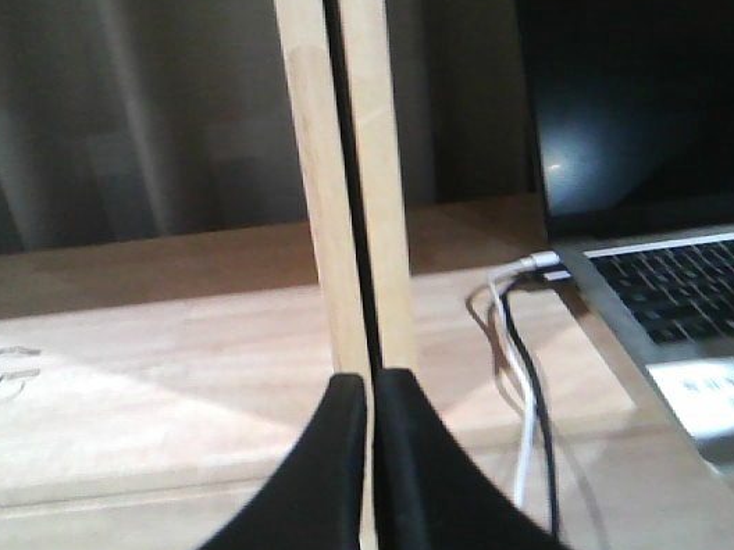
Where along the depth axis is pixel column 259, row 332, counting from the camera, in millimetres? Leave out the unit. 460
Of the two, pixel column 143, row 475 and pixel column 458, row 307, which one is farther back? pixel column 458, row 307
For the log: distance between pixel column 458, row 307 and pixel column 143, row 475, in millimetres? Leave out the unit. 218
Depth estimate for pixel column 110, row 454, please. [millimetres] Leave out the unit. 371
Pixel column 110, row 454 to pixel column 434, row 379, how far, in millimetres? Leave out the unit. 179
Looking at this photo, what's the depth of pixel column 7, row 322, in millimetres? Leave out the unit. 514
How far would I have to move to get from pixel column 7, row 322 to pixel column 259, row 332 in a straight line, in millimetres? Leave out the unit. 200
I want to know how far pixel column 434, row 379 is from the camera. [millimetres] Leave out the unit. 398
